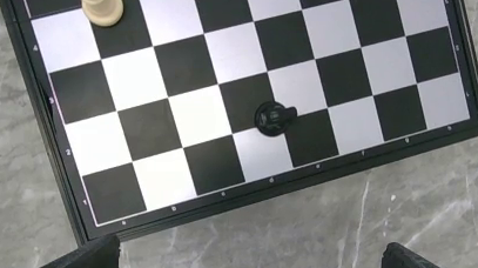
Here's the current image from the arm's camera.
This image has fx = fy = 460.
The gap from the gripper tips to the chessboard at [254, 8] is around 223 mm.
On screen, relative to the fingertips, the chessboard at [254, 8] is higher.
